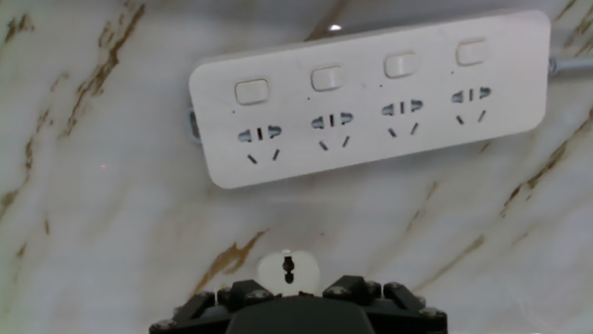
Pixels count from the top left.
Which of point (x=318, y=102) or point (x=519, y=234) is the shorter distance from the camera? point (x=318, y=102)
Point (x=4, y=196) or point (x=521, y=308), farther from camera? point (x=521, y=308)
